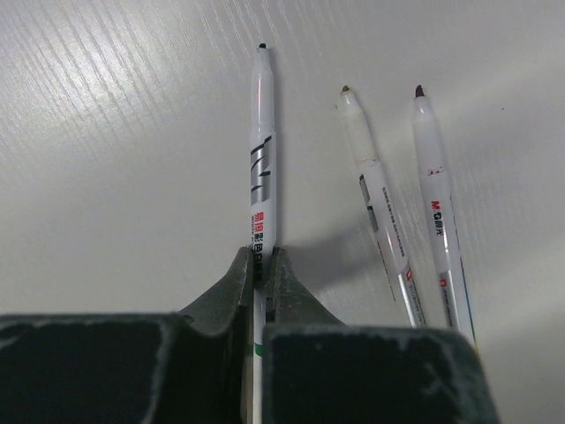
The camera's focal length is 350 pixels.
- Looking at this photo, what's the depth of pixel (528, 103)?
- 13.1 cm
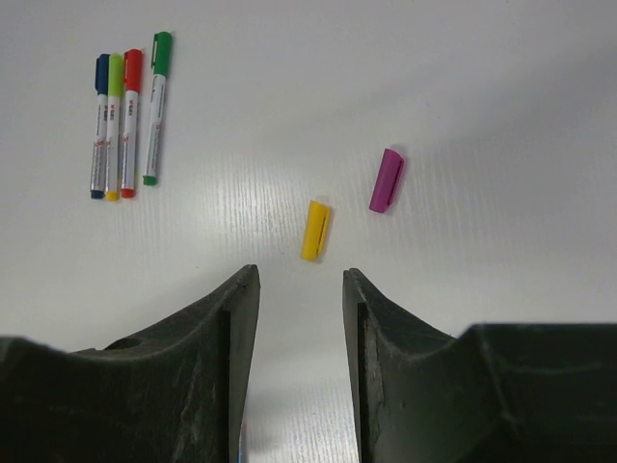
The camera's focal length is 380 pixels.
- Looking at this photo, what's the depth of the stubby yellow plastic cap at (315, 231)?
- 26.5 cm
